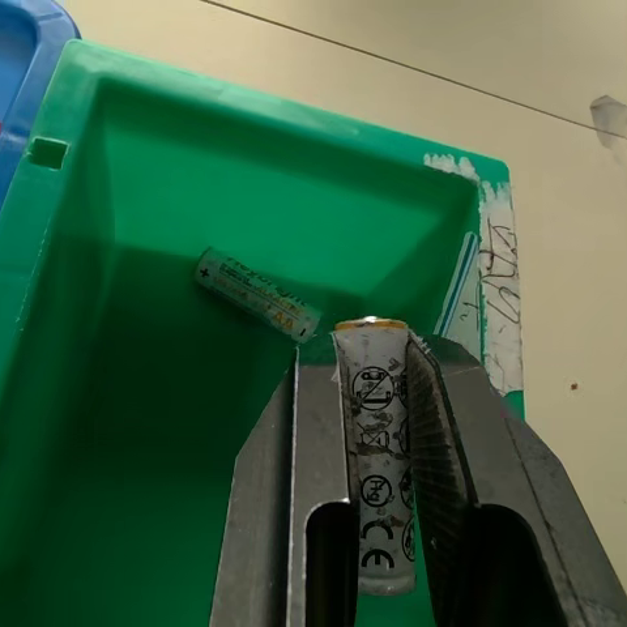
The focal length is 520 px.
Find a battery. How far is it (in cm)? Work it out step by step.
Position in the image: (375, 456)
Edge pixels: (371, 318), (400, 592)
Size in the image = sqrt((400 - 371)**2 + (592 - 318)**2) = 276 px
Physical size ~ 4.6 cm
Distance from the camera = focal length * physical size / size in the image = 520 * 4.6 / 276 = 8.7 cm
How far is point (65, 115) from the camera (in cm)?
12.0
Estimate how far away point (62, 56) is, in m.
0.125
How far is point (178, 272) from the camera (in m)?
0.191
